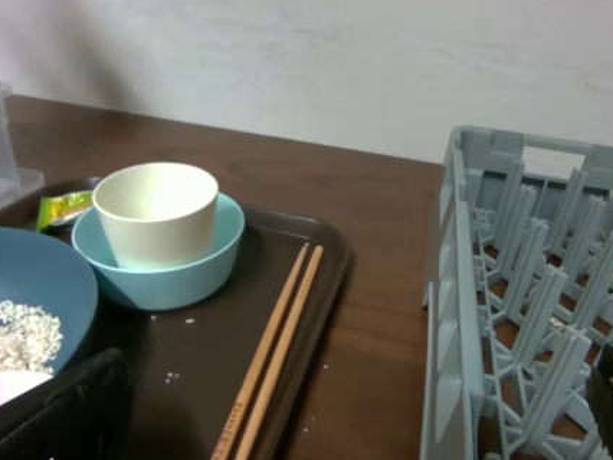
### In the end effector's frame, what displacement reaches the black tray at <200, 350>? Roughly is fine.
left by 102 millimeters, down by 135 millimeters and forward by 169 millimeters

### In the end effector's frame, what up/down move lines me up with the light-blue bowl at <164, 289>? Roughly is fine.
down by 98 millimeters

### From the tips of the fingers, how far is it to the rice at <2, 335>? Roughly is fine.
295 millimeters

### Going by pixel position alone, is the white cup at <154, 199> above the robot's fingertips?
yes

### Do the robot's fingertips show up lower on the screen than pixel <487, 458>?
no

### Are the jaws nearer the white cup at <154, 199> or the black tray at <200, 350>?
the black tray

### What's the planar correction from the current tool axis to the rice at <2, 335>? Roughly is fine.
left by 221 millimeters and down by 116 millimeters

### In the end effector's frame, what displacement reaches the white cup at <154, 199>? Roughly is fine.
left by 142 millimeters, down by 54 millimeters and forward by 232 millimeters

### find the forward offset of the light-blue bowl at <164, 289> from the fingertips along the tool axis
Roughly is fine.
184 millimeters

